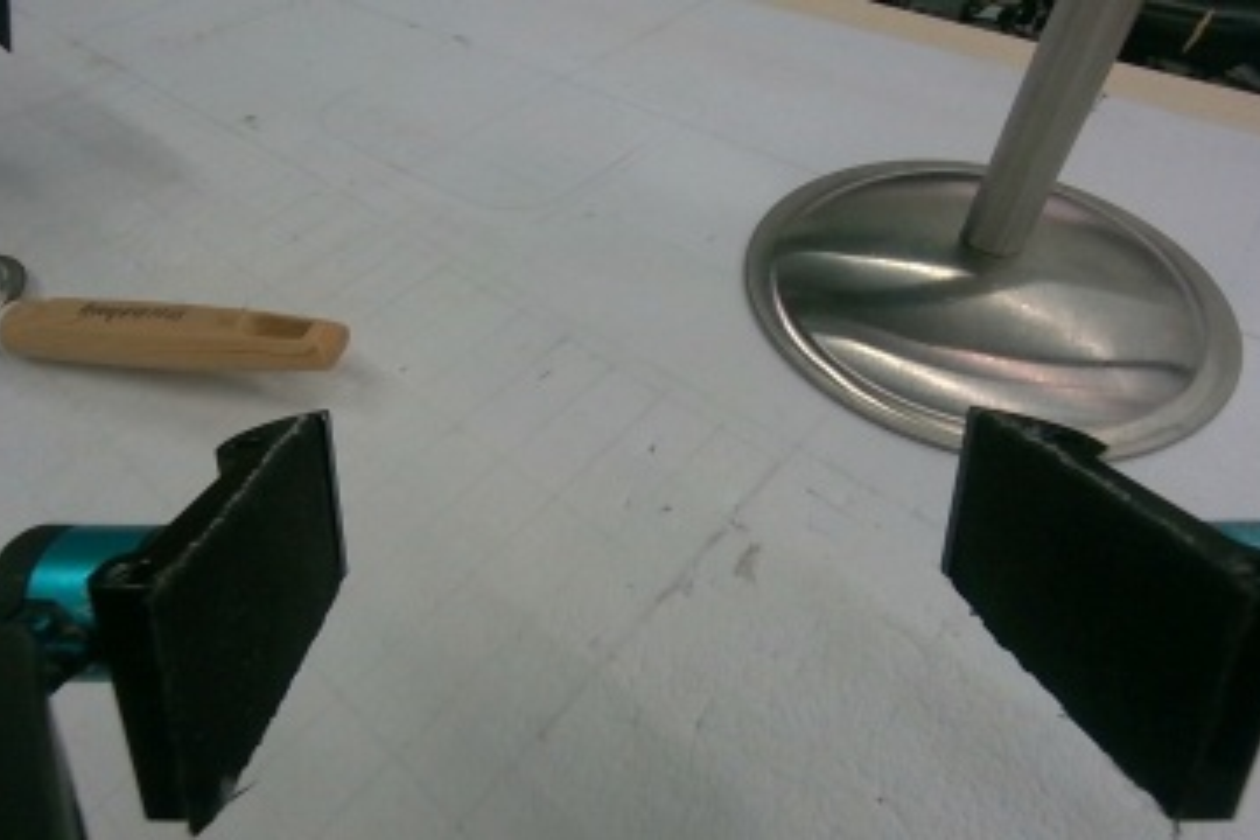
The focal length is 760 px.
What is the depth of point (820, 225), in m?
0.265
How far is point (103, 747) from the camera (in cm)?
16.6
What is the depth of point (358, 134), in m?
0.338
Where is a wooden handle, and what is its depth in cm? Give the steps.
Position in the image: (127, 334)
Endpoints: (168, 369), (173, 306)
Size in pixels = √((173 − 168)² + (369 − 306)²) = 63 px
Physical size ≈ 1.9 cm
Depth = focal length × physical size / size in pixels = 760 × 1.9 / 63 = 22.9 cm
